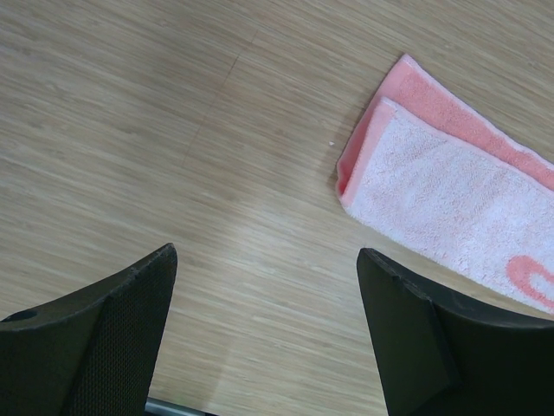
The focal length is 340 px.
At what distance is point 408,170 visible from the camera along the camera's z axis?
1.008 feet

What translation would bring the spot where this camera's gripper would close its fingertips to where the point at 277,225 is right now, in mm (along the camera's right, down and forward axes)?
(3, -4, 160)

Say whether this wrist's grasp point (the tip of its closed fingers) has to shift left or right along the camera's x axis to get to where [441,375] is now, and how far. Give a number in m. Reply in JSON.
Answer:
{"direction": "right", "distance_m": 0.041}

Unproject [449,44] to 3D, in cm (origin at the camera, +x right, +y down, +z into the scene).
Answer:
(14.6, -14.0, 28.6)

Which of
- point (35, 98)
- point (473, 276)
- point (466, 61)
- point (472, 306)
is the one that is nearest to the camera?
point (472, 306)

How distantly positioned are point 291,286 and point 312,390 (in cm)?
12.2

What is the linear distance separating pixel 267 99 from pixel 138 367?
0.756 feet

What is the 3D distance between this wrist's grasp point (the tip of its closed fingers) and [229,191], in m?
0.16

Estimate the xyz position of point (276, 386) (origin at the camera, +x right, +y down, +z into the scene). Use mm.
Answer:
(-1, 182, 348)

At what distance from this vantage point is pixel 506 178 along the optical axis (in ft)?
1.04

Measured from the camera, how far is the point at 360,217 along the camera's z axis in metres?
0.31

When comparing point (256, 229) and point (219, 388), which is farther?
point (219, 388)

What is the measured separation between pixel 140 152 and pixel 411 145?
235 millimetres

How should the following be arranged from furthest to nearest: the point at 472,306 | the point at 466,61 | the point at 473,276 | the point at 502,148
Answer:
the point at 473,276
the point at 502,148
the point at 466,61
the point at 472,306

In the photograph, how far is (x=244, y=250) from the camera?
31.2cm

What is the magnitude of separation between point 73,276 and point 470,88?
391mm

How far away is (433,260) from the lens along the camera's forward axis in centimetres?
33.0

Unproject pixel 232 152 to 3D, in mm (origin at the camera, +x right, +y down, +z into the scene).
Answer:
(-39, -49, 291)

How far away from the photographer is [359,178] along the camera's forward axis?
305mm

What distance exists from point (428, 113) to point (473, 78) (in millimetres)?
49

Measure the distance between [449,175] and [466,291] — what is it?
0.12 meters

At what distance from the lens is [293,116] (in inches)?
11.35

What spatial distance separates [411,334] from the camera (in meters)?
0.09

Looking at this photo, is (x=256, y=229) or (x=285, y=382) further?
(x=285, y=382)

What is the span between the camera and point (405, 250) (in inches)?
12.85

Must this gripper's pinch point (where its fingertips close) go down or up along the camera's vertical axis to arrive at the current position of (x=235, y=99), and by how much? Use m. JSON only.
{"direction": "up", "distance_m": 0.110}

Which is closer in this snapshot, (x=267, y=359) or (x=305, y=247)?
(x=305, y=247)
